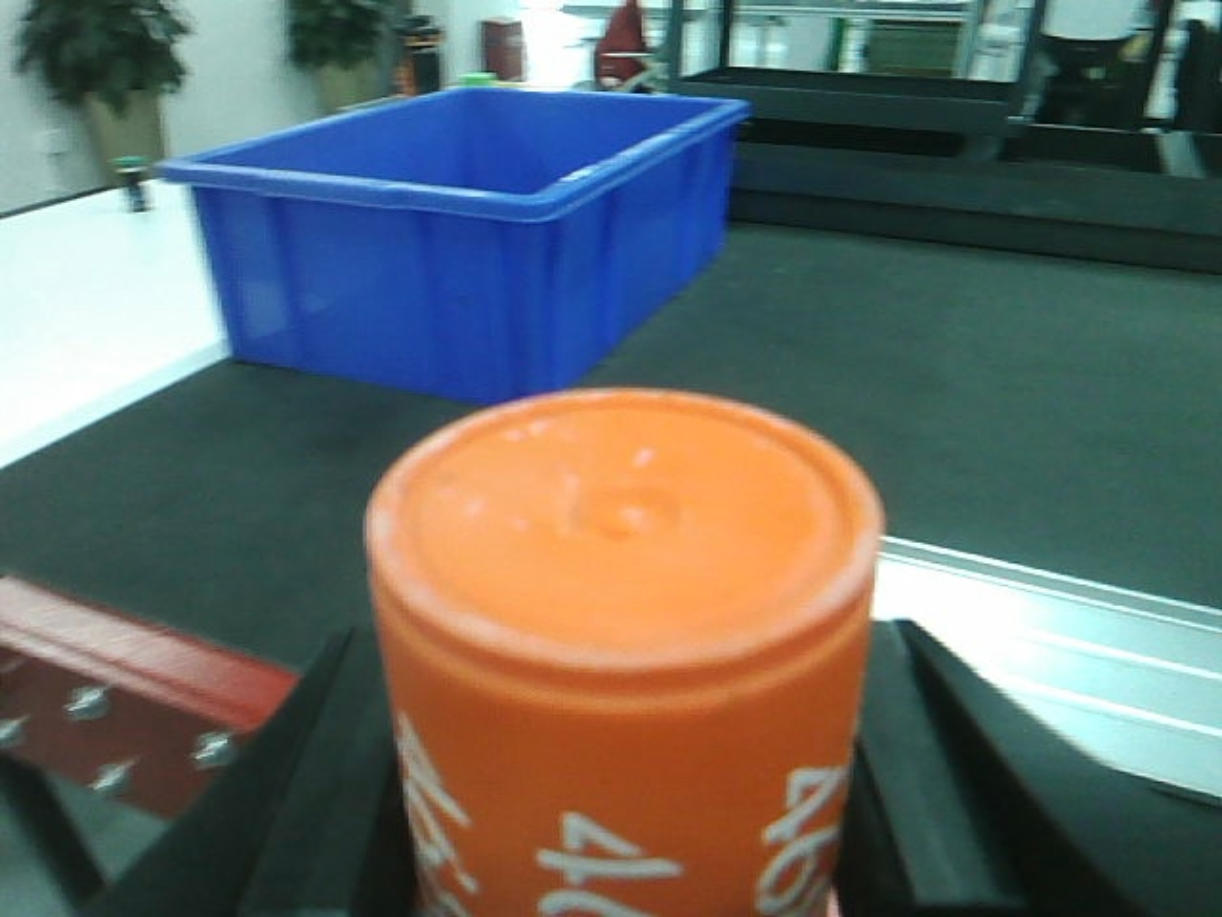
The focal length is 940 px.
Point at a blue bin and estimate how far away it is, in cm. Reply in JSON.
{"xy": [461, 243], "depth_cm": 65.6}
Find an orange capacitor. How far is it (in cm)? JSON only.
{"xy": [621, 577], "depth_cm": 7.7}
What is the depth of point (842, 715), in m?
0.079
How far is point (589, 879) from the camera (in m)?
0.077
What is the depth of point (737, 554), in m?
0.080
